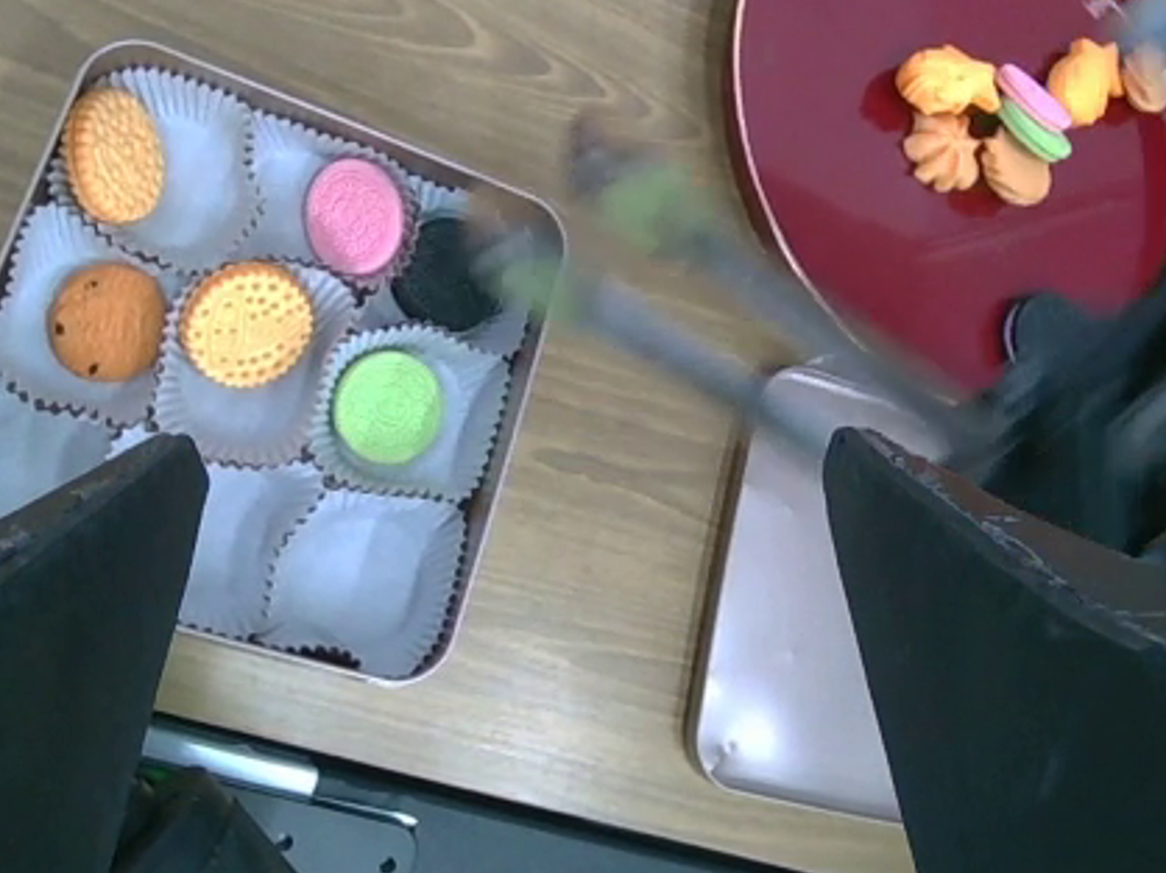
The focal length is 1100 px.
Q1. Is the plain orange cookie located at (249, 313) narrow enough for a parallel gripper with a 0.09 m stroke?
(A) No
(B) Yes
A1. (B)

Q2. State which way the plain orange cookie must move sideways for it to be horizontally centred in the photo.
(A) left
(B) right
A2. (B)

